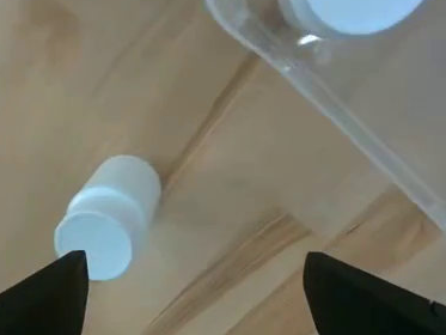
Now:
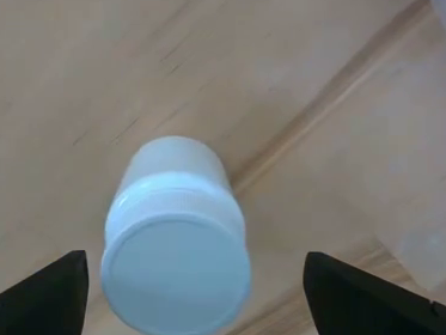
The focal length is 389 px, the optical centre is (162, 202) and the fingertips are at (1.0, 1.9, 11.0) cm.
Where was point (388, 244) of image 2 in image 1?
[289, 209]
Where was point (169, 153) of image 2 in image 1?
[109, 170]
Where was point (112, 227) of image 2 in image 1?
[67, 214]
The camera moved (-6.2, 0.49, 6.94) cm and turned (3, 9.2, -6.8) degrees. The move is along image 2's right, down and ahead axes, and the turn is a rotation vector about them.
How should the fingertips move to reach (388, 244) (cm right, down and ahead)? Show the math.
Match in image 1: (289, 209)
Lens distortion: small
With the camera's turn undone = (289, 209) rotated by (-3, -9.2, 6.8) degrees = (220, 240)
Parallax in x = 220 − 388 = -168 px
Pixels from centre = 220 − 162 = 58 px
Depth = (focal length × move right − pixels from centre × move ahead) ÷ parallax = (389 × (-6.2) − 58 × 6.94) ÷ (-168) = (-2411.8 − 402.52) ÷ (-168) = -2814.32 ÷ (-168) = 16.8 cm
Right of the camera = (x − centre x) × depth ÷ focal length = (388 − 162) × 16.8 ÷ 389 = 9.8 cm
Down from the camera = (y − centre y) × depth ÷ focal length = (244 − 202) × 16.8 ÷ 389 = 1.8 cm
Offset = (right, down, depth) − fingertips = (9.8, 1.8, 16.8) − (1.0, 1.9, 11.0) = (8.8, -0.1, 5.8) cm
If I closed now, would that point be between the fingertips? no
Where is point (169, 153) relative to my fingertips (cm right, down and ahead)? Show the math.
Match in image 1: (109, 170)
Lens distortion: small
With the camera's turn undone = (109, 170) rotated by (-3, -9.2, 6.8) degrees = (47, 180)
Parallax in x = 47 − 169 = -122 px
Pixels from centre = 47 − 162 = -115 px
Depth = (focal length × move right − pixels from centre × move ahead) ÷ parallax = (389 × (-6.2) − (-115) × 6.94) ÷ (-122) = (-2411.8 − (-798.1)) ÷ (-122) = -1613.7 ÷ (-122) = 13.2 cm
Right of the camera = (x − centre x) × depth ÷ focal length = (169 − 162) × 13.2 ÷ 389 = 0.2 cm
Down from the camera = (y − centre y) × depth ÷ focal length = (153 − 202) × 13.2 ÷ 389 = -1.7 cm
Offset = (right, down, depth) − fingertips = (0.2, -1.7, 13.2) − (1.0, 1.9, 11.0) = (-0.8, -3.6, 2.2) cm
If I closed now, would that point be between the fingertips? no
